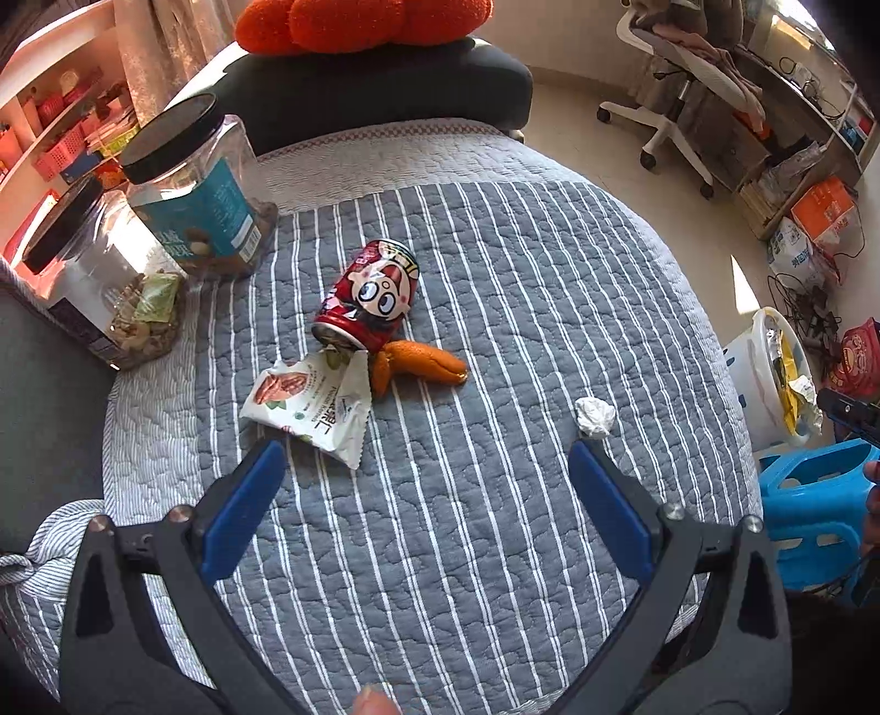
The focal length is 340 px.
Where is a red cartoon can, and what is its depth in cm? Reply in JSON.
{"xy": [362, 311], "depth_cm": 22.0}
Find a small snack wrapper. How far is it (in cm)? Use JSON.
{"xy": [319, 398], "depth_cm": 23.6}
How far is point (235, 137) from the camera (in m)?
0.198
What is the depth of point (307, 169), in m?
0.341
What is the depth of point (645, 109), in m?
1.042
